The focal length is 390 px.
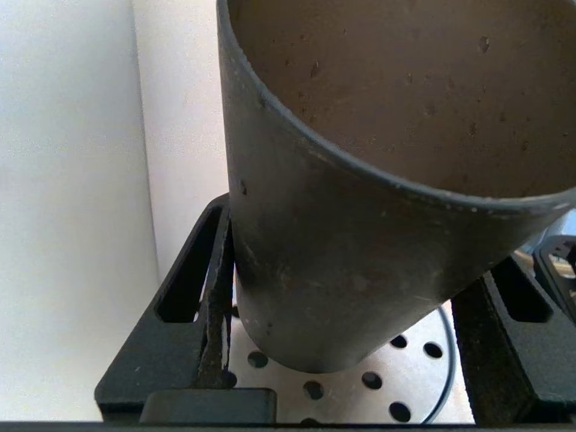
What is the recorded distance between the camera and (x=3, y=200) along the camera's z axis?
0.331 feet

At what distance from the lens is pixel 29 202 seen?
10.5 centimetres

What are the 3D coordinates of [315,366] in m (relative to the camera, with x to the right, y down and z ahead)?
(0.012, 0.062, 0.160)

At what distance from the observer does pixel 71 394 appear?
15.6 cm

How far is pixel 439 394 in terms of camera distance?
15.6 centimetres

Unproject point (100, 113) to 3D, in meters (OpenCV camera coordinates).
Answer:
(-0.050, -0.028, 0.106)

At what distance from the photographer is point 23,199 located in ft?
0.34

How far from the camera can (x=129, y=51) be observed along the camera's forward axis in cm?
10.5

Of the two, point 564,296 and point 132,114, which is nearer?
point 132,114

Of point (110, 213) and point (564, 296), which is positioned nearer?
point (110, 213)

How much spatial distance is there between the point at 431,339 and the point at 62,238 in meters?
0.15

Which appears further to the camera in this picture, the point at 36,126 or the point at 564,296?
the point at 564,296

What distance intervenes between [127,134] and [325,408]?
12.1 centimetres

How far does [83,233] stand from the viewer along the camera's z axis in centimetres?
12.0

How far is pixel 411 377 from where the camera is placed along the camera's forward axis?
0.16 m

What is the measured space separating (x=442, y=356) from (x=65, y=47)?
174 mm
